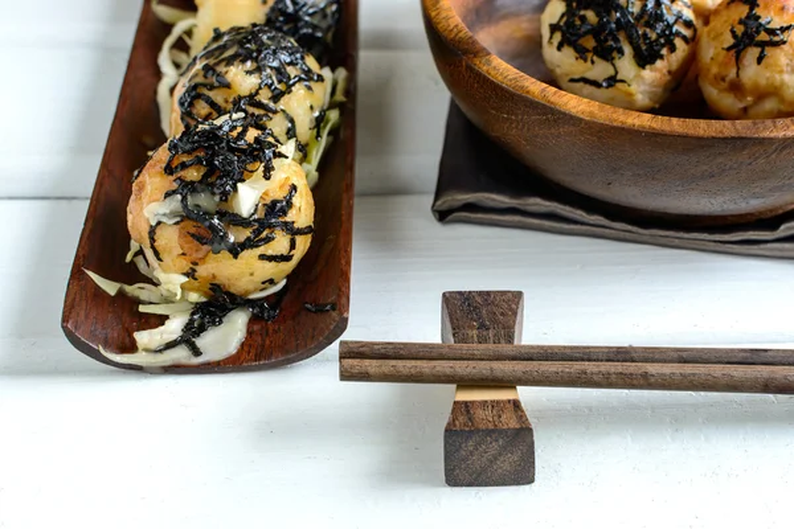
(1) Give me the width of the takoyaki ball near <229, 214>, please. No need to be exact.
Solution: 4 cm
(2) what's the real distance the takoyaki ball near <229, 214> to the wooden chopstick rest near <486, 409>
No need to be exact.
Solution: 7 cm
